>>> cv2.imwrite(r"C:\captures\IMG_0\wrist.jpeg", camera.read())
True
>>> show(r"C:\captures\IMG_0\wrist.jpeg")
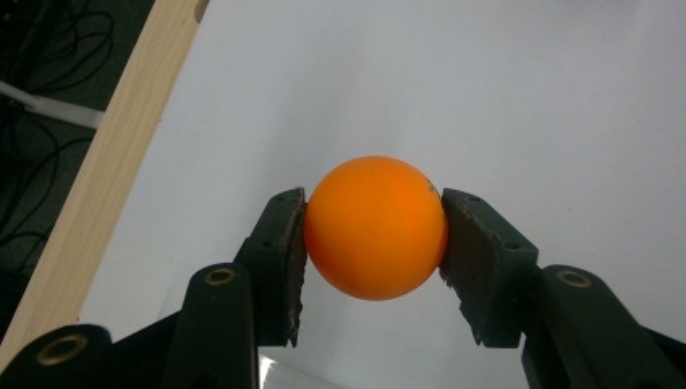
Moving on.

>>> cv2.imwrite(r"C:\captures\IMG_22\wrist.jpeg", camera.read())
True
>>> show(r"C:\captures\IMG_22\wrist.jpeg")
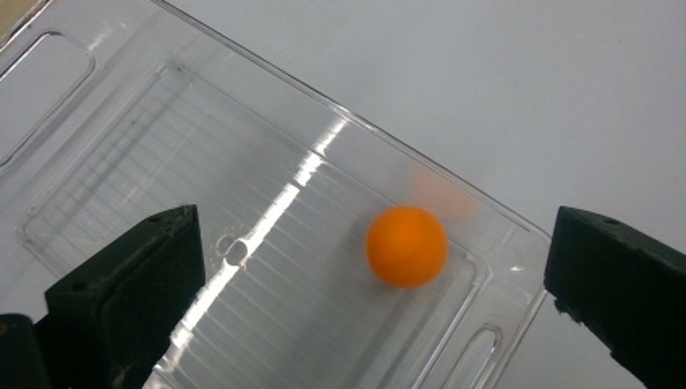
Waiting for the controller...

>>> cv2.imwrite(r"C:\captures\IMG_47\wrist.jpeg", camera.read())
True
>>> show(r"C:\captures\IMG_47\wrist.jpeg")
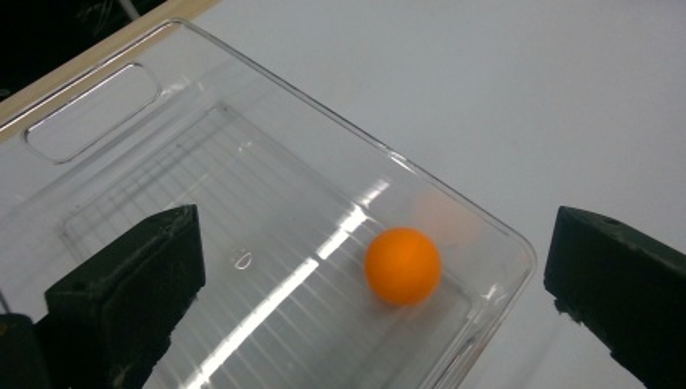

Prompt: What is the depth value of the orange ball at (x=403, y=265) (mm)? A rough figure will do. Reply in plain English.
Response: The orange ball at (x=403, y=265) is at a depth of 172 mm.

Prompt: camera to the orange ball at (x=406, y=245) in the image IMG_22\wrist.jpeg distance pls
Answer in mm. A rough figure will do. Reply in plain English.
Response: Seen from the camera, the orange ball at (x=406, y=245) in the image IMG_22\wrist.jpeg lies at a depth of 160 mm.

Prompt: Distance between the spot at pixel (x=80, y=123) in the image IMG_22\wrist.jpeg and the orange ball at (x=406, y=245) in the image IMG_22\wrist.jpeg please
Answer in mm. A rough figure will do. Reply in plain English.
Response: Between the spot at pixel (x=80, y=123) in the image IMG_22\wrist.jpeg and the orange ball at (x=406, y=245) in the image IMG_22\wrist.jpeg, the distance is 246 mm.

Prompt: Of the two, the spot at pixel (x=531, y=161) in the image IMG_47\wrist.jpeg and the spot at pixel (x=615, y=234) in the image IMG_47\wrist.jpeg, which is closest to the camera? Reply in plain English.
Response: In the depth comparison of the spot at pixel (x=531, y=161) in the image IMG_47\wrist.jpeg and the spot at pixel (x=615, y=234) in the image IMG_47\wrist.jpeg, the closer one is the spot at pixel (x=615, y=234) in the image IMG_47\wrist.jpeg.

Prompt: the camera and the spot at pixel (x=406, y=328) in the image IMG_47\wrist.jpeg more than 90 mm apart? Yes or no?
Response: Yes.

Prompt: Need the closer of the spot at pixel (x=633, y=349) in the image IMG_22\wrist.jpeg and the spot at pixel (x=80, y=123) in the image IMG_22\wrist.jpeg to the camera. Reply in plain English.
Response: Out of the spot at pixel (x=633, y=349) in the image IMG_22\wrist.jpeg and the spot at pixel (x=80, y=123) in the image IMG_22\wrist.jpeg, closest to the camera is the spot at pixel (x=633, y=349) in the image IMG_22\wrist.jpeg.

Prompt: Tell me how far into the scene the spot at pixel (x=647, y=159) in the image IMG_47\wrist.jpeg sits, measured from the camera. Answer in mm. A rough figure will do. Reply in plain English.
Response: The spot at pixel (x=647, y=159) in the image IMG_47\wrist.jpeg is at a depth of 233 mm.

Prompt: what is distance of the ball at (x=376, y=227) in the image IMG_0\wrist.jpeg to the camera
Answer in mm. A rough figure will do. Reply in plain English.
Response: Along the camera's viewing axis, the ball at (x=376, y=227) in the image IMG_0\wrist.jpeg is 76 mm out.

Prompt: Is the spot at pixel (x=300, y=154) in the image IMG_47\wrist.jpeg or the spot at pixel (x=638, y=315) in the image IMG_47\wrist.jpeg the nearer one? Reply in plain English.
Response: Between the spot at pixel (x=300, y=154) in the image IMG_47\wrist.jpeg and the spot at pixel (x=638, y=315) in the image IMG_47\wrist.jpeg, the one that comes first in depth is the spot at pixel (x=638, y=315) in the image IMG_47\wrist.jpeg.

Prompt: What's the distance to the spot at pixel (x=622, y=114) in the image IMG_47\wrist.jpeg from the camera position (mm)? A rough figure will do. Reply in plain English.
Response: The range from the camera to the spot at pixel (x=622, y=114) in the image IMG_47\wrist.jpeg is 253 mm.

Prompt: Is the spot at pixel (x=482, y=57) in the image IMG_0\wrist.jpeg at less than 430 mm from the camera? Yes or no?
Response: Yes.

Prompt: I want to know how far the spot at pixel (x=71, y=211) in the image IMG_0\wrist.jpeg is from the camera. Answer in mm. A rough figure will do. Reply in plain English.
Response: From the lens, the spot at pixel (x=71, y=211) in the image IMG_0\wrist.jpeg is about 386 mm away.

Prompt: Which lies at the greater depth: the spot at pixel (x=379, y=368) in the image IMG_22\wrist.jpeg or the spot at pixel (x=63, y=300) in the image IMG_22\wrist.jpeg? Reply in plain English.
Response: Depth comparison of the spot at pixel (x=379, y=368) in the image IMG_22\wrist.jpeg and the spot at pixel (x=63, y=300) in the image IMG_22\wrist.jpeg: the farther is the spot at pixel (x=379, y=368) in the image IMG_22\wrist.jpeg.

